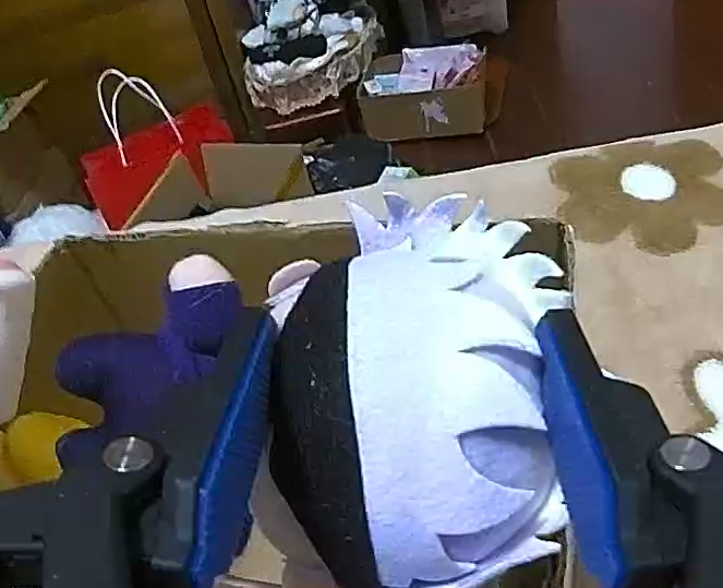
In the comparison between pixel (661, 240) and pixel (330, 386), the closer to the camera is pixel (330, 386).
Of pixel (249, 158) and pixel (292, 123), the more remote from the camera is pixel (292, 123).
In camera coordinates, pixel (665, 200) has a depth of 37 cm.
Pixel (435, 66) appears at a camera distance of 124 cm.
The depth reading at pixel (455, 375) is 11 cm.
